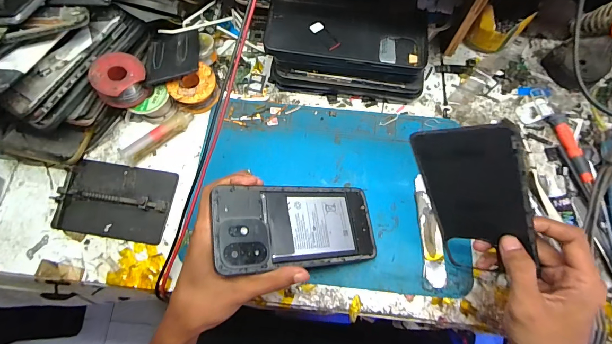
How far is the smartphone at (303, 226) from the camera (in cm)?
30.3
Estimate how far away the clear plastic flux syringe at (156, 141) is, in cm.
37.2
